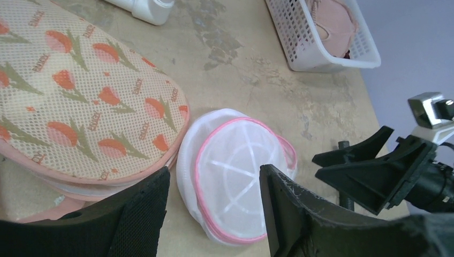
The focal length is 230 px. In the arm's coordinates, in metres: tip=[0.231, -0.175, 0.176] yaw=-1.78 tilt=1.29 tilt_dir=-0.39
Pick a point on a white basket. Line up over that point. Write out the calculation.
White basket: at (309, 58)
Spot straight below the gripper: (149, 197)
Error right in the image ≈ 0.256 m
Error up in the image ≈ 0.277 m
Image right, in the arm's axes = (cos(yaw), sin(yaw)) = (cos(-1.78), sin(-1.78)) = (-0.208, -0.978)
Image up, in the arm's axes = (-sin(yaw), cos(yaw)) = (0.978, -0.208)
Move = error right * image right + error up * image up = 0.256 * (-0.208, -0.978) + 0.277 * (0.978, -0.208) = (0.218, -0.308) m
New position = tip + move = (0.231, -0.175) + (0.218, -0.308) = (0.449, -0.483) m
Distance to move = sqrt(0.218^2 + (-0.308)^2) = 0.377 m
Already lined up (within 0.02 m)? 0.377 >= 0.02, so no
